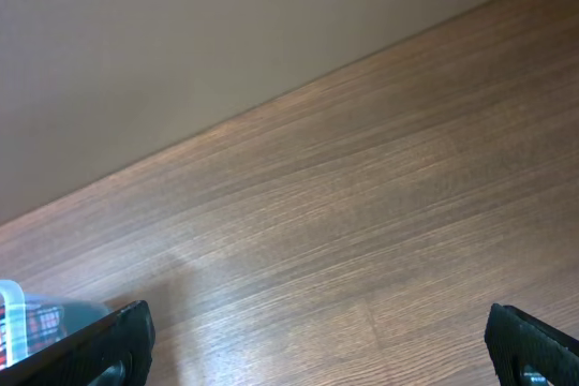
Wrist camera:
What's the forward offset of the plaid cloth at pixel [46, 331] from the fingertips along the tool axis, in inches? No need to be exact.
For the fingertips to be even with the plaid cloth at pixel [46, 331], the arm must advance 7 in.
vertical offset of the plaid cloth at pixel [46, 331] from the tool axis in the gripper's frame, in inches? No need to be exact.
For the arm to point straight at the plaid cloth at pixel [46, 331], its up/down shift in the gripper's frame is 7 in down.
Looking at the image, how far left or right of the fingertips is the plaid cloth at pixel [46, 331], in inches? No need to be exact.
Centering the tool tip on the plaid cloth at pixel [46, 331] calls for a sideways translation of 11 in left.
